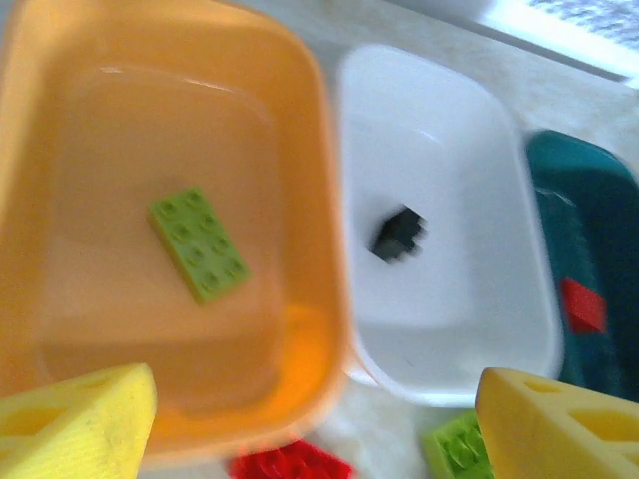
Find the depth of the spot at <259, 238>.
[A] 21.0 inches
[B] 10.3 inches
[B] 10.3 inches
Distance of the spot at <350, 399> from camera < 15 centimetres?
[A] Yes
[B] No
[B] No
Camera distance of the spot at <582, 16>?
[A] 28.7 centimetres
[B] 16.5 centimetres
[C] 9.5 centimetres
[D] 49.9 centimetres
[D] 49.9 centimetres
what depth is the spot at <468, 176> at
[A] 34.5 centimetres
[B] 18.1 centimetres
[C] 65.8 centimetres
[A] 34.5 centimetres
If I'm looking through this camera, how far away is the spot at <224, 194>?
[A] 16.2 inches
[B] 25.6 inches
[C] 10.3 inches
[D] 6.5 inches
[C] 10.3 inches
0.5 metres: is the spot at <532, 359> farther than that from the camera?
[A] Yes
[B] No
[B] No
